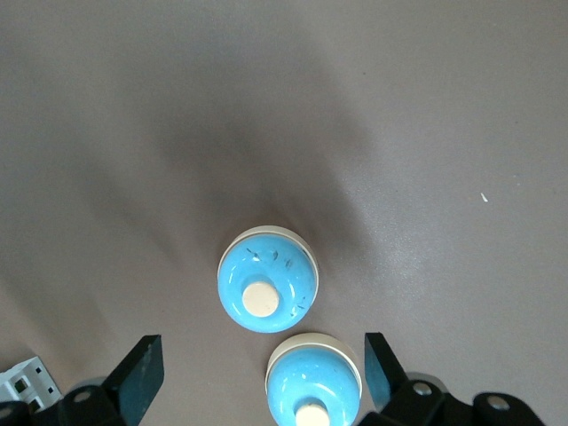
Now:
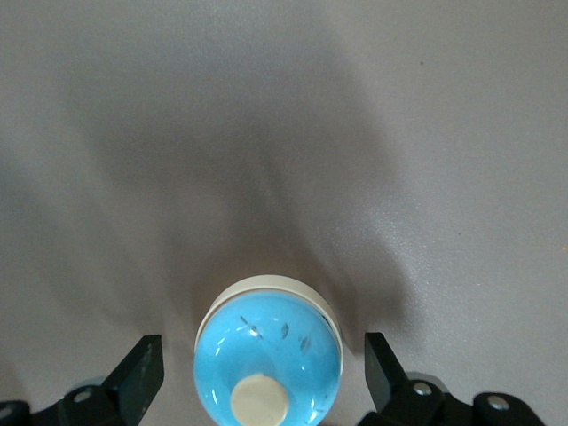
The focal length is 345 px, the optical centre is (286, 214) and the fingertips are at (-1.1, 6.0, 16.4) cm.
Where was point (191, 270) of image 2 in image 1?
[214, 223]
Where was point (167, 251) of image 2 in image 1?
[198, 211]
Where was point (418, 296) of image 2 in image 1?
[372, 235]
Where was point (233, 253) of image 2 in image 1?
[243, 211]
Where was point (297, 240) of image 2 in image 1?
[286, 201]
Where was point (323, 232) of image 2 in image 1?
[306, 194]
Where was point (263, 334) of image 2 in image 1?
[261, 258]
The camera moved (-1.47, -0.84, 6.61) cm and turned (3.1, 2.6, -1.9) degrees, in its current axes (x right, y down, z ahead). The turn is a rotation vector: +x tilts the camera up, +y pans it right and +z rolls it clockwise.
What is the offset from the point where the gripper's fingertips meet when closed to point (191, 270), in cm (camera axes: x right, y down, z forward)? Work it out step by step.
Same point in image 1: (214, 223)
Lens distortion: small
Without the rotation = (214, 223) rotated by (-3.1, -2.6, 1.9) degrees = (197, 239)
Disparity in y = 239 - 270 = -31 px
Pixels from centre = 239 - 214 = 25 px
Depth = (focal length × move down - pixels from centre × move ahead) / disparity = (345 × (-0.84) - 25 × 6.61) / (-31) = (-289.8 - 165.25) / (-31) = -455.05 / (-31) = 14.7 cm
Right of the camera = (x - centre x) × depth / focal length = (191 - 286) × 14.7 / 345 = -4.0 cm
Down from the camera = (y - centre y) × depth / focal length = (270 - 214) × 14.7 / 345 = 2.4 cm
From the fingertips = (right, down, depth) - fingertips = (-4.0, 2.4, 14.7) - (-1.1, 6.0, 16.4) = (-2.9, -3.6, -1.7) cm
Is that point where the fingertips would close? no
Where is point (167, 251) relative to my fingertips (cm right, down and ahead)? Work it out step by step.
Same point in image 1: (198, 211)
Lens distortion: small
Without the rotation = (198, 211) rotated by (-3.1, -2.6, 1.9) degrees = (181, 227)
Disparity in y = 227 - 251 = -24 px
Pixels from centre = 227 - 214 = 13 px
Depth = (focal length × move down - pixels from centre × move ahead) / disparity = (345 × (-0.84) - 13 × 6.61) / (-24) = (-289.8 - 85.93) / (-24) = -375.73 / (-24) = 15.7 cm
Right of the camera = (x - centre x) × depth / focal length = (167 - 286) × 15.7 / 345 = -5.4 cm
Down from the camera = (y - centre y) × depth / focal length = (251 - 214) × 15.7 / 345 = 1.7 cm
From the fingertips = (right, down, depth) - fingertips = (-5.4, 1.7, 15.7) - (-1.1, 6.0, 16.4) = (-4.3, -4.3, -0.7) cm
Is that point where the fingertips would close? no
